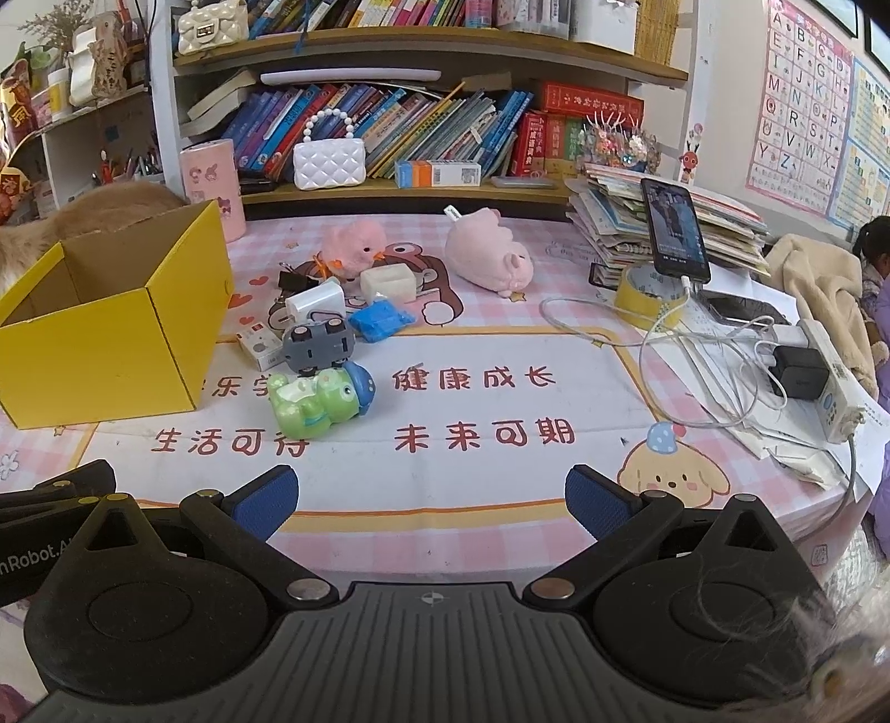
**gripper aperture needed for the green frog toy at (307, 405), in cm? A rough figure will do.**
4 cm.

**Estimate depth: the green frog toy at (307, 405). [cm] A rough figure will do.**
28 cm.

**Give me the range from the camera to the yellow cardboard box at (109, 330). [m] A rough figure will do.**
0.24 m.

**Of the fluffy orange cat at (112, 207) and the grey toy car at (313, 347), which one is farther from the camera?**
The fluffy orange cat.

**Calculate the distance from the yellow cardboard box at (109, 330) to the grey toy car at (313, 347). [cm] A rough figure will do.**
17 cm.

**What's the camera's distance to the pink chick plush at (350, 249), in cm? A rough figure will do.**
41 cm.

